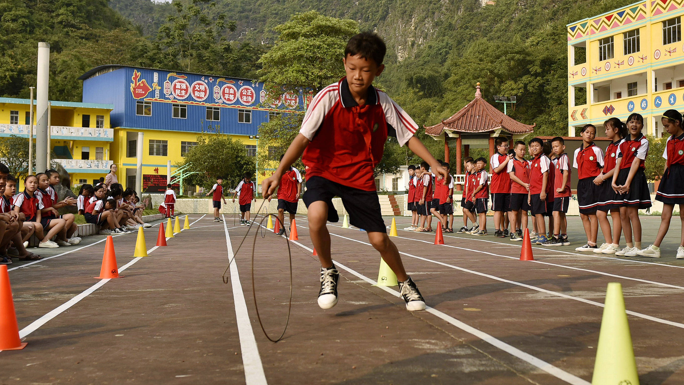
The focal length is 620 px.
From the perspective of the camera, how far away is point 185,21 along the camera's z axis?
2939 inches

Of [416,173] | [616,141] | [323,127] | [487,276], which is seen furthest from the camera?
[416,173]

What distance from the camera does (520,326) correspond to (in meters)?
4.52

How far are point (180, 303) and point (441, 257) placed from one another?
533 centimetres

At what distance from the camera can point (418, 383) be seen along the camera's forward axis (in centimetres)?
319

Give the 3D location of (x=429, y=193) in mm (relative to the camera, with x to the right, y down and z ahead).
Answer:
(2491, 21, 17576)

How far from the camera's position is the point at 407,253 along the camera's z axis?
10.7m

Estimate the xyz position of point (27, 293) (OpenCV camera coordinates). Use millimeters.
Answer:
(-3201, 1032, 6369)

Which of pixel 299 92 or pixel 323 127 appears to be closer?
pixel 323 127

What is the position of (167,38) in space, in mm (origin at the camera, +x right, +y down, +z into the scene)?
(-20701, -18281, 73941)

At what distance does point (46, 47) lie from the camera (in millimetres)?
19763

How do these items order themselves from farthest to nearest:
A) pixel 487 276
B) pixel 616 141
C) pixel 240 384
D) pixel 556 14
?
pixel 556 14 → pixel 616 141 → pixel 487 276 → pixel 240 384

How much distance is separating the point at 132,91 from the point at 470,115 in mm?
35239

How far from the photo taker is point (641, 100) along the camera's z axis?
3976 centimetres

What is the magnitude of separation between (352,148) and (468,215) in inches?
527

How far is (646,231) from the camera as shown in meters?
16.9

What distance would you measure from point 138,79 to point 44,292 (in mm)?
54339

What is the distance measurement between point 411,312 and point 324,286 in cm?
75

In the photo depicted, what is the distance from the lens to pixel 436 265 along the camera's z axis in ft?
28.9

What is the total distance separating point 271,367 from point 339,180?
1.85 meters

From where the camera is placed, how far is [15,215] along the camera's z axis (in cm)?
950

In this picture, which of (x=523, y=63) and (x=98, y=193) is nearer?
(x=98, y=193)

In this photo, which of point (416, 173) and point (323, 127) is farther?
point (416, 173)
